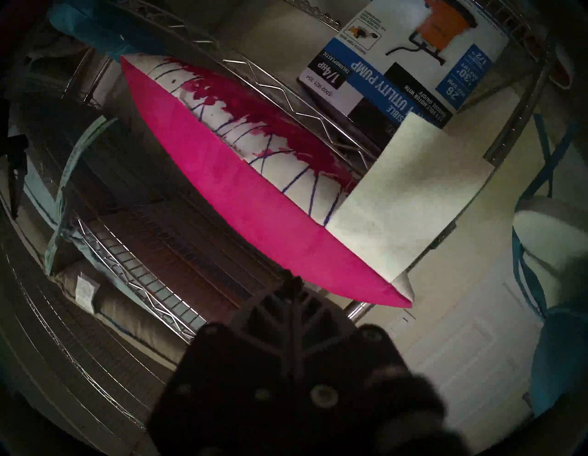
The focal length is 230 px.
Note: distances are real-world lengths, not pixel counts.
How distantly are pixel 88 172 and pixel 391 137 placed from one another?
0.661 m

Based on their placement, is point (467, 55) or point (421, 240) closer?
point (421, 240)

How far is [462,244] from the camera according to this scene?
75.0 centimetres

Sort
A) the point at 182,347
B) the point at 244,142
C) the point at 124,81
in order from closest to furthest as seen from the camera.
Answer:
the point at 244,142 → the point at 182,347 → the point at 124,81

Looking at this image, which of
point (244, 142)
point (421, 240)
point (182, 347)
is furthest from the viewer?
point (182, 347)

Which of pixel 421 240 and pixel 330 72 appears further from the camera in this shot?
pixel 330 72

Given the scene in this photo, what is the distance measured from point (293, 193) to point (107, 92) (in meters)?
1.186

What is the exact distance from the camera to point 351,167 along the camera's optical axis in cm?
26.8

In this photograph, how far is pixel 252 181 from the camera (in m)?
0.215

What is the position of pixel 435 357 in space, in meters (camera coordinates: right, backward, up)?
(0.615, -0.850, -0.562)

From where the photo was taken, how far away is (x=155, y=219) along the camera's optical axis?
21.15 inches

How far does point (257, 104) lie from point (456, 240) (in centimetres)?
82.8

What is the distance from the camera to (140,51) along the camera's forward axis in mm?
431

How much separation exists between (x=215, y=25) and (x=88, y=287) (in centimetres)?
90.1

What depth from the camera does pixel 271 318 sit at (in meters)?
0.091

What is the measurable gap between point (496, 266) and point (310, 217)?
3.189ft

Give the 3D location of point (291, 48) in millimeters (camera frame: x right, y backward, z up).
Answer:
(-4, -721, 633)

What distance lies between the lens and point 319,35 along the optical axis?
2.294ft

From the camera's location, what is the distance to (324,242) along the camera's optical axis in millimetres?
190

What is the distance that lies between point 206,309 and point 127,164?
1.804 ft

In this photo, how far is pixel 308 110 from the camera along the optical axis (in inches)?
10.54

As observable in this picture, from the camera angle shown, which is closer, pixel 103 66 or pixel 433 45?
pixel 433 45

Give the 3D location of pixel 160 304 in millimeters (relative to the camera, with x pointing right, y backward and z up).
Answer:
(-211, -334, -124)
